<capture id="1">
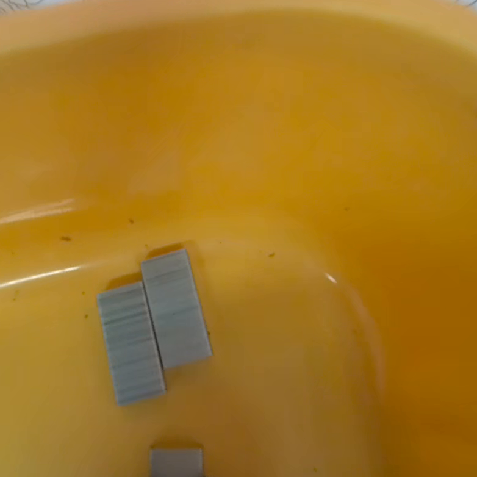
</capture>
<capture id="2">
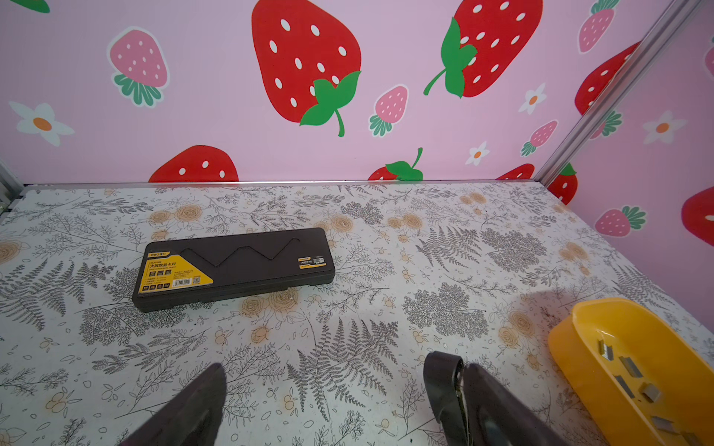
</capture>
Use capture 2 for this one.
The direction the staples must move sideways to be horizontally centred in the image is left.
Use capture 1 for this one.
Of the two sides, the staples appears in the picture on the left.
